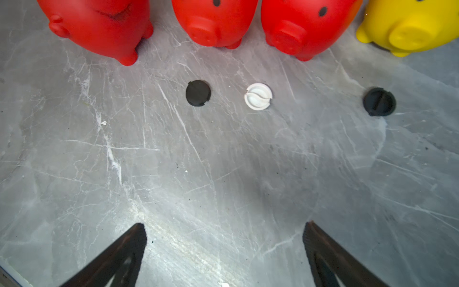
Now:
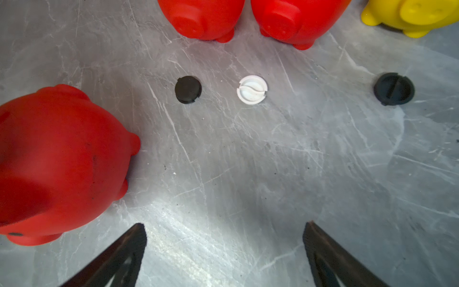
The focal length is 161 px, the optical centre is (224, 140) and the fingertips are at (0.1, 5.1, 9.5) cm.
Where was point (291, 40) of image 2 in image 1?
[296, 54]
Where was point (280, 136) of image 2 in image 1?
[282, 140]
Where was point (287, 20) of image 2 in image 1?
[294, 39]
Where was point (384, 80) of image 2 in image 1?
[372, 94]
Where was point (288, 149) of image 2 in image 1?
[289, 152]
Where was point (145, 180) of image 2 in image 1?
[158, 177]
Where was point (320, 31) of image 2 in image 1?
[321, 48]
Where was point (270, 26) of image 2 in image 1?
[278, 42]
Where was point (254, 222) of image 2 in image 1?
[258, 214]
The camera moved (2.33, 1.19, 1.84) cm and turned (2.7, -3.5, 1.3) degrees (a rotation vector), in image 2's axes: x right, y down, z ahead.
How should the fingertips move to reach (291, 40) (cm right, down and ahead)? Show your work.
Same point in image 1: (296, 54)
Lens distortion: small
Without the rotation = (296, 54) rotated by (-2.7, 3.5, -1.3) degrees = (304, 59)
Shift in y = 59 - 40 = 19 px
Pixels from centre = 59 - 140 = -81 px
Depth = (focal length * move down - pixels from centre * move ahead) / shift = (161 * 1.19 - (-81) * 1.84) / 19 = (191.59 - (-149.04)) / 19 = 340.63 / 19 = 17.9 cm
Right of the camera ~ 7.5 cm
Down from the camera ~ -10.4 cm
From the fingertips = (right, down, depth) - fingertips = (7.5, -10.4, 17.9) - (0.1, 5.1, 9.5) = (7.4, -15.5, 8.4) cm
If I closed now, would that point be between the fingertips? no
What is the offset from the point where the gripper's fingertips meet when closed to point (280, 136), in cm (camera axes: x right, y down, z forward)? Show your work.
Same point in image 1: (282, 140)
Lens distortion: small
Without the rotation = (282, 140) rotated by (-2.7, 3.5, -1.3) degrees = (294, 146)
Shift in x = 294 - 280 = 14 px
Pixels from centre = 294 - 224 = 70 px
Depth = (focal length * move right - pixels from centre * move ahead) / shift = (161 * 2.33 - 70 * 1.84) / 14 = (375.13 - 128.8) / 14 = 246.33 / 14 = 17.6 cm
Right of the camera = (x - centre x) * depth / focal length = (280 - 224) * 17.6 / 161 = 6.1 cm
Down from the camera = (y - centre y) * depth / focal length = (136 - 140) * 17.6 / 161 = -0.4 cm
From the fingertips = (right, down, depth) - fingertips = (6.1, -0.4, 17.6) - (0.1, 5.1, 9.5) = (6.0, -5.5, 8.1) cm
If I closed now, would that point be between the fingertips? no
